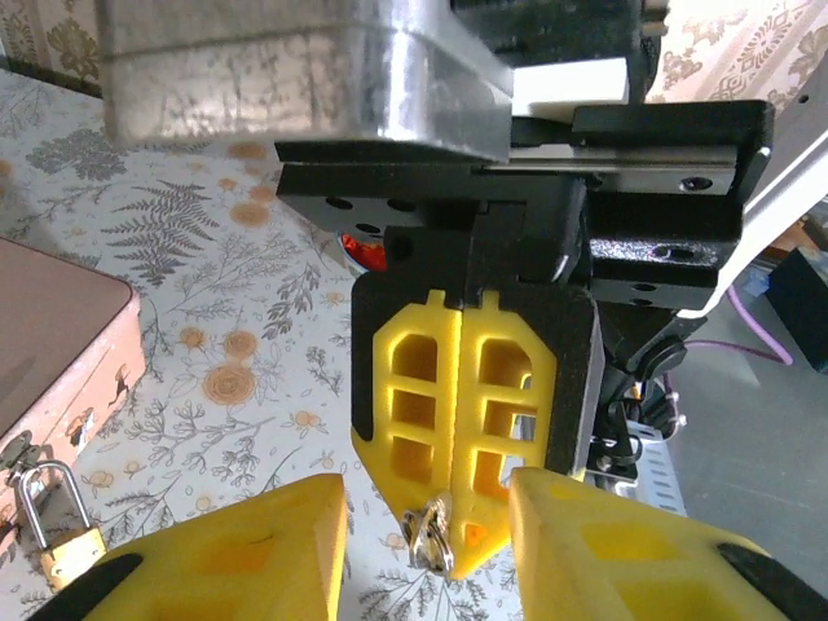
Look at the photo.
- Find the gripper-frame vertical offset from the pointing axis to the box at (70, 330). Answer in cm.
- down 7.0cm
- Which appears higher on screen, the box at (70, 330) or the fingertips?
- the box at (70, 330)
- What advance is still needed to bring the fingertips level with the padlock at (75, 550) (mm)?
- 125mm
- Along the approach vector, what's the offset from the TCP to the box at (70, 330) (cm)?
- 19.6cm
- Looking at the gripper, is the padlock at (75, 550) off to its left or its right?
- left
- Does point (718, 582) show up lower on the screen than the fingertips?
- yes
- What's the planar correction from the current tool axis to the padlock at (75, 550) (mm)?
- left 197mm; down 173mm
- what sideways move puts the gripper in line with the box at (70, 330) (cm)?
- left 21.3cm
